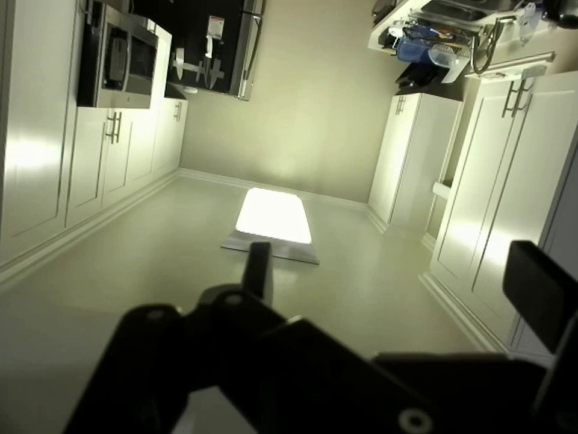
Input: Next: the point at (x=558, y=43) or the point at (x=277, y=166), which is closer to the camera?
Output: point at (x=558, y=43)
Input: Determine whether the point at (x=65, y=246) is located at a distance greater than 3 metres from the camera. Answer yes or no.
Output: No
Input: whats closer to the camera the point at (x=274, y=21) or the point at (x=540, y=333)
Output: point at (x=540, y=333)
Input: Looking at this photo, what's the depth of the point at (x=391, y=228)? (in metres) Digits only.
Output: 3.69
